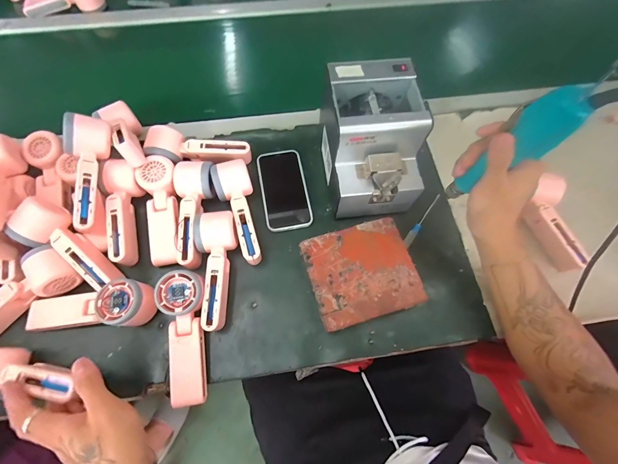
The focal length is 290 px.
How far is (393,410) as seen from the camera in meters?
0.487

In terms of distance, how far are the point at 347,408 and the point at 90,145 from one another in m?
0.580

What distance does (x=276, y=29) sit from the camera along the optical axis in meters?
1.198

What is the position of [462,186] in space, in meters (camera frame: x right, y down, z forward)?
(0.206, -0.061, 0.390)

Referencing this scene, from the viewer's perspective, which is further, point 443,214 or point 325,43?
point 325,43

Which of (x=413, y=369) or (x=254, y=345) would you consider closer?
(x=254, y=345)

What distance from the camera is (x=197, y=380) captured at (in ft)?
1.212

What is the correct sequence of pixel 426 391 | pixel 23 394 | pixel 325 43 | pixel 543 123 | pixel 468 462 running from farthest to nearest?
pixel 325 43, pixel 426 391, pixel 468 462, pixel 23 394, pixel 543 123

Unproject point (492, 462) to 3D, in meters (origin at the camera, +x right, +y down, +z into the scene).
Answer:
(0.285, 0.356, 0.452)

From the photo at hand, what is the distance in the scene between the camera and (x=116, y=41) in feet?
4.130

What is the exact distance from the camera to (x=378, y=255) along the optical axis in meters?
0.413

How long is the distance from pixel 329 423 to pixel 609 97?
54.0cm

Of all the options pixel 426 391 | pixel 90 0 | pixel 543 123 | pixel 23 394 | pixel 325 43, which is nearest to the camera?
pixel 543 123

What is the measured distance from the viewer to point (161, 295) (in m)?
0.376

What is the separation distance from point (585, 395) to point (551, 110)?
12.92 inches

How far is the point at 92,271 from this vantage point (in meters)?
0.396

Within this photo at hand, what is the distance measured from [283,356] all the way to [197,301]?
0.138m

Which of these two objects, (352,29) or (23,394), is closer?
(23,394)

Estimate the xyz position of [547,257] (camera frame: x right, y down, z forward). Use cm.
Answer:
(37.3, 4.1, 45.6)

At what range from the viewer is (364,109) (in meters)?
0.447

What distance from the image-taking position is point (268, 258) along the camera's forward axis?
44.6 cm

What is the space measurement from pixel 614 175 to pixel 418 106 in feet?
1.359

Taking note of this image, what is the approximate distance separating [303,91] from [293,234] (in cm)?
115.3
